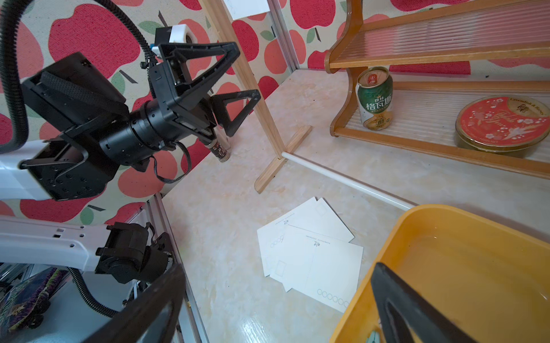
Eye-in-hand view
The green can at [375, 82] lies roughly 38cm from the fingertips.
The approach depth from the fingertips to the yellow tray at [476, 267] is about 10cm.
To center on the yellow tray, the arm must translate right.
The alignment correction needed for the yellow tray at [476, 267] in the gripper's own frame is 25cm to the right and 13cm down.
